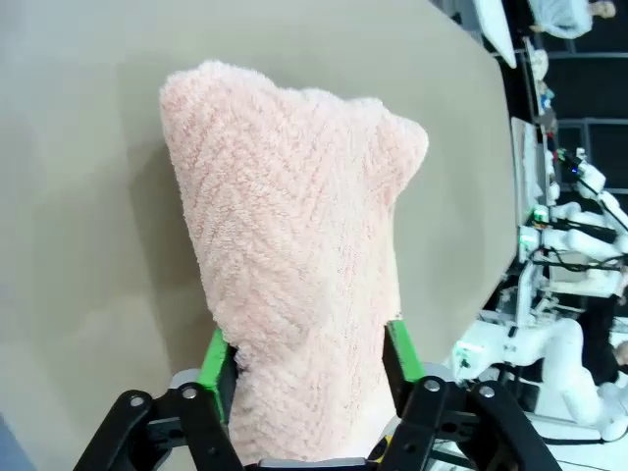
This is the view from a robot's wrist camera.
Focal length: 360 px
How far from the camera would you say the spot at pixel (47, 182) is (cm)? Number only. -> 13.8
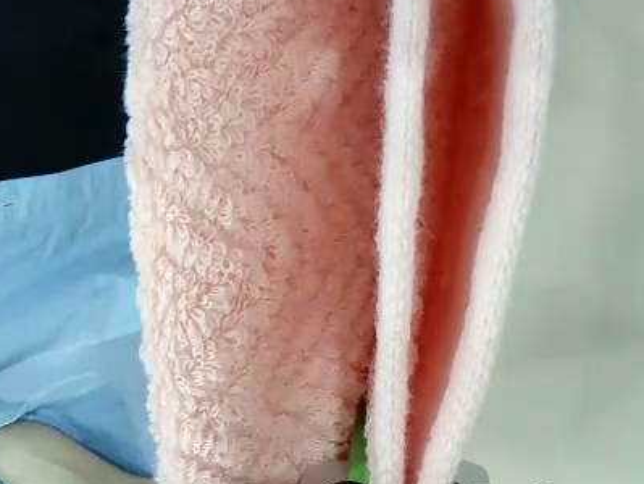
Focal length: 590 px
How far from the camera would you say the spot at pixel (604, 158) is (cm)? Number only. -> 41.0
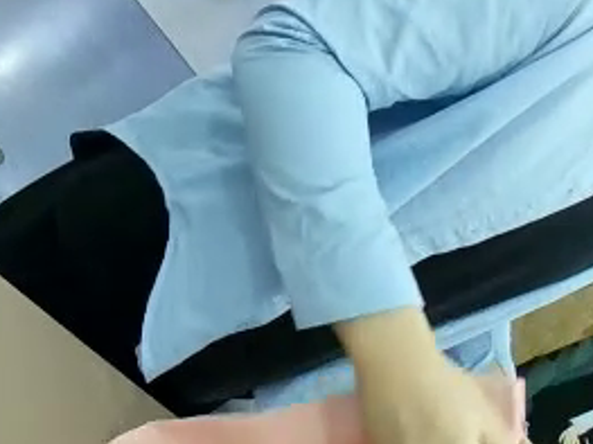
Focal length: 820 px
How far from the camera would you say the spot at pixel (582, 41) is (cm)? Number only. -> 59.7
